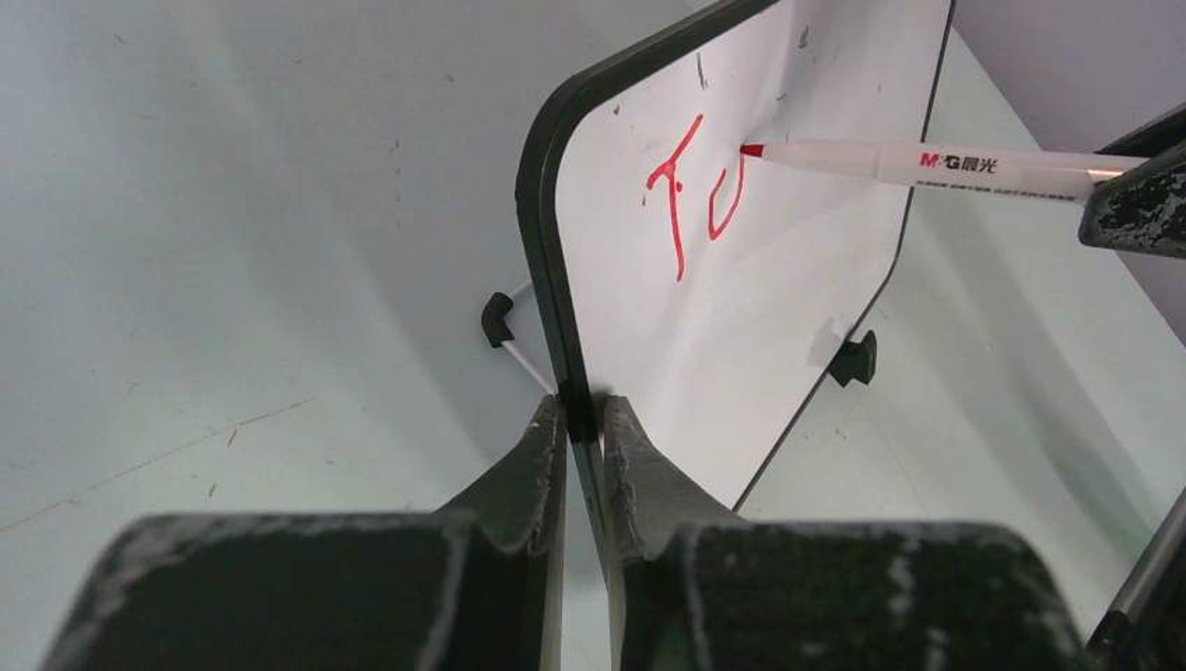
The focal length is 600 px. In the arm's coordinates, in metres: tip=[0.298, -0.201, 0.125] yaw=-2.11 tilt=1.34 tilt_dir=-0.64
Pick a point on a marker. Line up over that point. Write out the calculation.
Marker: at (1048, 175)
Where the gripper would land: (479, 501)
Error right in the image ≈ 0.075 m
Error up in the image ≈ 0.039 m
Image right, in the arm's axes = (cos(yaw), sin(yaw)) = (cos(-2.11), sin(-2.11)) = (-0.513, -0.858)
Image up, in the arm's axes = (-sin(yaw), cos(yaw)) = (0.858, -0.513)
Move = error right × image right + error up × image up = 0.075 × (-0.513, -0.858) + 0.039 × (0.858, -0.513) = (-0.005, -0.084) m
New position = tip + move = (0.298, -0.201) + (-0.005, -0.084) = (0.293, -0.285) m
Length of the move = √((-0.005)² + (-0.084)²) = 0.084 m
Already lined up (within 0.02 m)? 0.084 ≥ 0.02, so no
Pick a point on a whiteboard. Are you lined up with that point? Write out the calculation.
Whiteboard: at (709, 257)
Where the gripper would land: (479, 501)
Error right in the image ≈ 0.031 m
Error up in the image ≈ 0.047 m
Image right, in the arm's axes = (cos(yaw), sin(yaw)) = (cos(-2.11), sin(-2.11)) = (-0.513, -0.858)
Image up, in the arm's axes = (-sin(yaw), cos(yaw)) = (0.858, -0.513)
Move = error right × image right + error up × image up = 0.031 × (-0.513, -0.858) + 0.047 × (0.858, -0.513) = (0.024, -0.051) m
New position = tip + move = (0.298, -0.201) + (0.024, -0.051) = (0.322, -0.252) m
Length of the move = √(0.024² + (-0.051)²) = 0.056 m
Lined up (within 0.02 m)? 0.056 ≥ 0.02, so no
